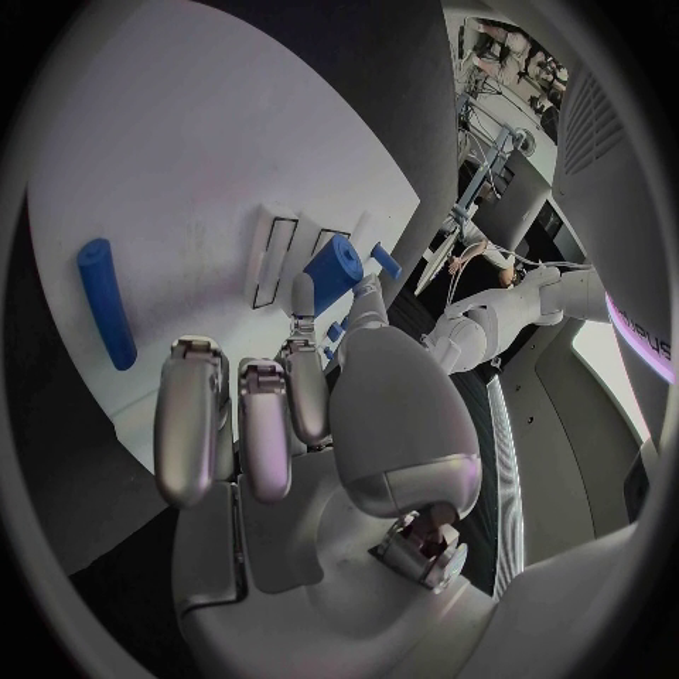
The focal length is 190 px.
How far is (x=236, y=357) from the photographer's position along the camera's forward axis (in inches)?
6.25

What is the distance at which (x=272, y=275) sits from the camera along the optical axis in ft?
0.39

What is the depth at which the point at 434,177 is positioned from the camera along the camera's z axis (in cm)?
25.7

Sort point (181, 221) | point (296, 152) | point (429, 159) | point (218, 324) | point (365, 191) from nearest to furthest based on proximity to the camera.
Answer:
point (181, 221), point (296, 152), point (218, 324), point (365, 191), point (429, 159)

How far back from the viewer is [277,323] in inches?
7.14

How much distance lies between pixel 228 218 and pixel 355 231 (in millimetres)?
133

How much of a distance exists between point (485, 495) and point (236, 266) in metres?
2.03

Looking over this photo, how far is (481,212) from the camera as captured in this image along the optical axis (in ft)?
3.35

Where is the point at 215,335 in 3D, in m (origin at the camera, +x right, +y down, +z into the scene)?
(-0.086, -0.001, 0.122)

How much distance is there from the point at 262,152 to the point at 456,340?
354mm

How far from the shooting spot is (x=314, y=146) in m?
0.09

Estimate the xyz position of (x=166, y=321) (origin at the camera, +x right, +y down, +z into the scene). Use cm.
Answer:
(-9.4, -0.7, 8.2)

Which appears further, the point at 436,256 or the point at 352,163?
the point at 436,256

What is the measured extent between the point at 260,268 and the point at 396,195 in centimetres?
18.6

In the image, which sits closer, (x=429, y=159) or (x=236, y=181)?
(x=236, y=181)

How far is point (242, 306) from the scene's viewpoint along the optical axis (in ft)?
0.42

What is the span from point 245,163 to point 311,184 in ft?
0.16

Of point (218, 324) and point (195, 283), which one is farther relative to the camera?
point (218, 324)

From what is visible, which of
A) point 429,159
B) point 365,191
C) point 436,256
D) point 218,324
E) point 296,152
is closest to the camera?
point 296,152

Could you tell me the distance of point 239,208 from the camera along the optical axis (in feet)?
0.27

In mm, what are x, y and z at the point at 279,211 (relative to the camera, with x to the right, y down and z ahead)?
(-31, -57, 96)

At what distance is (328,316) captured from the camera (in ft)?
0.89

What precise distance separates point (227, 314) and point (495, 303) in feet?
1.42
